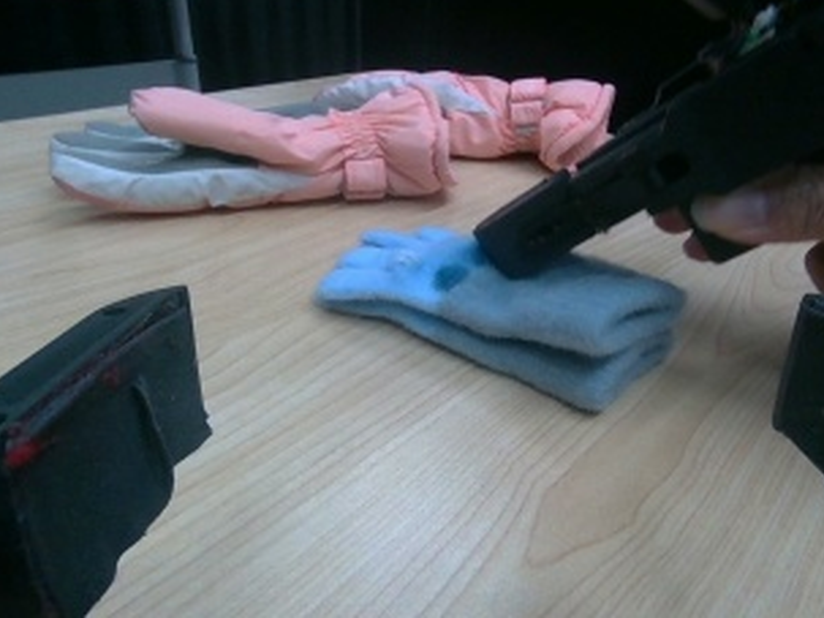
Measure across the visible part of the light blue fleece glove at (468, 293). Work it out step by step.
Physical span ≈ 13.1 cm
Edge pixels: (347, 253), (662, 358)
Apparent span = √((662 - 347)² + (358 - 253)²) = 332 px
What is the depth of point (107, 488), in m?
0.068
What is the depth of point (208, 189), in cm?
29.8
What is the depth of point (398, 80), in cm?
38.7
